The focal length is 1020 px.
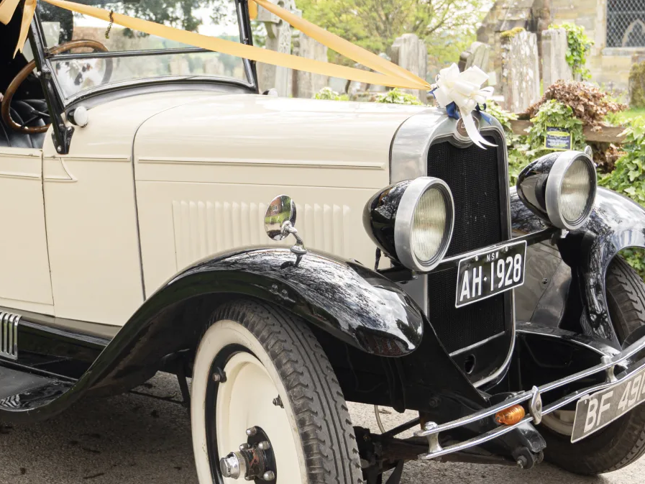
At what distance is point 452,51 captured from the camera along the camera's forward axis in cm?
2611

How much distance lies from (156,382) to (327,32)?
1986mm

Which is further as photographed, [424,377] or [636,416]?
[636,416]

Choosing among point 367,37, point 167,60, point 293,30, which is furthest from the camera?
point 367,37

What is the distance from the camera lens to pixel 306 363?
2.70 metres

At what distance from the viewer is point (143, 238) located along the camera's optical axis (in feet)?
11.5

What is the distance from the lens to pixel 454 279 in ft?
10.6

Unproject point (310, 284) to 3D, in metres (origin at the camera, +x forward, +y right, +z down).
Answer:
(2.70, -0.03, 0.11)

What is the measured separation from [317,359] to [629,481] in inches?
68.2

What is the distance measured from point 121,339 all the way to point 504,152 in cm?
136

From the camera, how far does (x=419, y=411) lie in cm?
306

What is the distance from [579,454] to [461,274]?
1195mm

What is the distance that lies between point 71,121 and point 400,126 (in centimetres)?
126

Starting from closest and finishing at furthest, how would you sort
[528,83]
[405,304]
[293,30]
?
[405,304]
[528,83]
[293,30]

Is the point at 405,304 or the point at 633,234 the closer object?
the point at 405,304

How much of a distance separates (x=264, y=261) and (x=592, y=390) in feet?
3.34

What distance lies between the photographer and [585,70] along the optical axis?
8274 millimetres

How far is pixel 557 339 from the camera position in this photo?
3529mm

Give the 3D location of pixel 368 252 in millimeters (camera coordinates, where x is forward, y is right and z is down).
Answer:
(3138, 136, 31)

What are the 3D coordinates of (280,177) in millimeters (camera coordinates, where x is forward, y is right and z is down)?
(3220, -133, -200)

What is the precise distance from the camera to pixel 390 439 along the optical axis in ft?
9.92

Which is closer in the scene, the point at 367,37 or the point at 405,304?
the point at 405,304

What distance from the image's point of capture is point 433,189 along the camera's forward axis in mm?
2890
